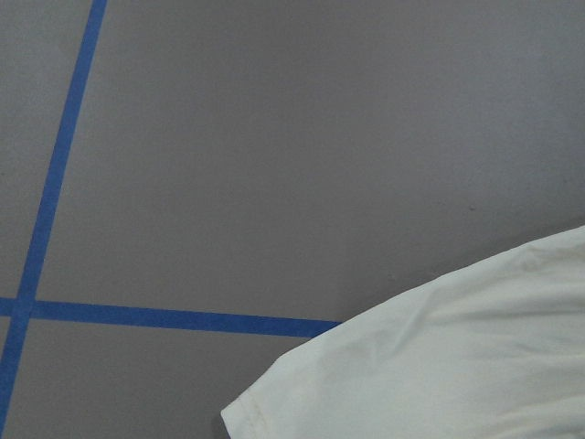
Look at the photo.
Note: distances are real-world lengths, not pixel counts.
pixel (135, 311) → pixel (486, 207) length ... 21.8 centimetres
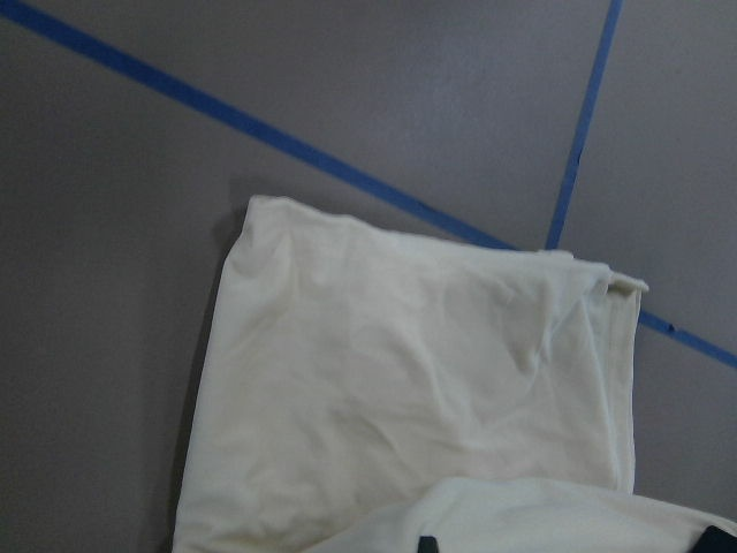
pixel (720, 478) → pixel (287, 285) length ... 38.6 centimetres
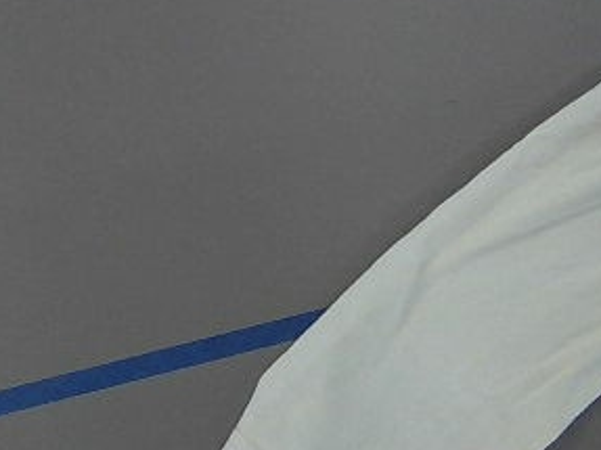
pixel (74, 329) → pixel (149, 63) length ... 12.1 centimetres
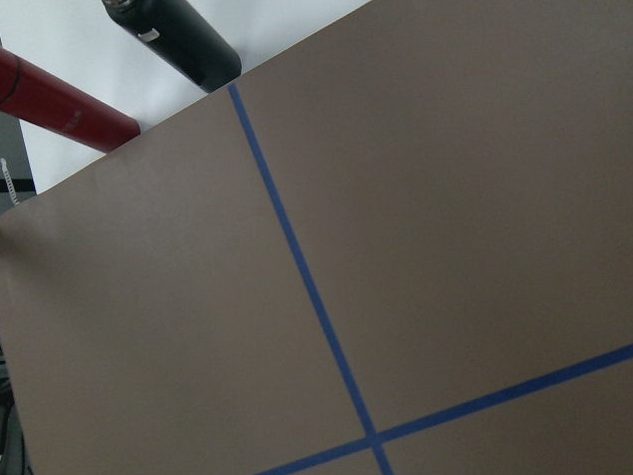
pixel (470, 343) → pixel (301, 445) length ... 18.3 centimetres
